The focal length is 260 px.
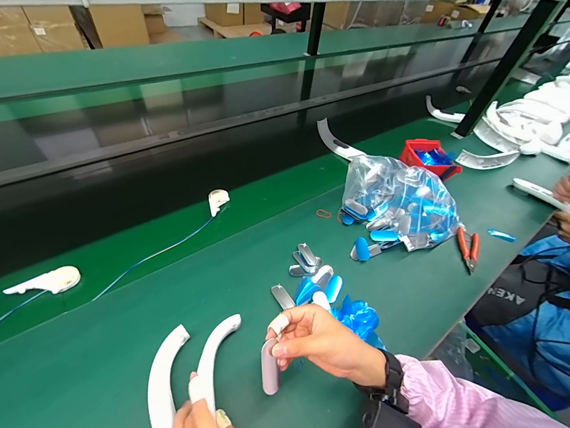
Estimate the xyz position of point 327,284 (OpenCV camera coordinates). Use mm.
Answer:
(80, 134, 491)

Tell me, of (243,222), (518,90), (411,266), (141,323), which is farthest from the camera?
(518,90)

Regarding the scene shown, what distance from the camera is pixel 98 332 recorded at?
1.300ft

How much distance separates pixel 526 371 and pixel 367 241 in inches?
26.55

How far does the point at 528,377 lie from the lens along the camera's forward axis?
2.451 ft

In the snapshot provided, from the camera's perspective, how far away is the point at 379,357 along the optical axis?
32.3 centimetres

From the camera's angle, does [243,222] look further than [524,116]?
No

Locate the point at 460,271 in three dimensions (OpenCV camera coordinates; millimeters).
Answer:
(375, 123, 551)

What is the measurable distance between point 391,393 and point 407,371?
5.1cm

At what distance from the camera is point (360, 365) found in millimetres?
307

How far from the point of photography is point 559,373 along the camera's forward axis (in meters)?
0.675

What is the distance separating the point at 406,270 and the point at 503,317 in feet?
1.466

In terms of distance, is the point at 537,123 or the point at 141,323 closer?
the point at 141,323

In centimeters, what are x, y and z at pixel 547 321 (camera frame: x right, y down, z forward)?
(69.6, 28.3, 68.3)

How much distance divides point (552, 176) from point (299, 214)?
0.875 metres

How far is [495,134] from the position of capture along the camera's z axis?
2.968ft

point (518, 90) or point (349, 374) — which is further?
point (518, 90)

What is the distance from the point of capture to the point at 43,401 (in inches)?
13.09

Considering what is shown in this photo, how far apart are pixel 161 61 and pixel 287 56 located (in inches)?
44.50

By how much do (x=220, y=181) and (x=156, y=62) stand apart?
1.277 metres

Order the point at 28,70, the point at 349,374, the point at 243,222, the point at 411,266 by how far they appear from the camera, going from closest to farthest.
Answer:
the point at 349,374
the point at 411,266
the point at 243,222
the point at 28,70

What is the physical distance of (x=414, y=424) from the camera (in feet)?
0.956

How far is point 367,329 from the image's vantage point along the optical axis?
43.8cm
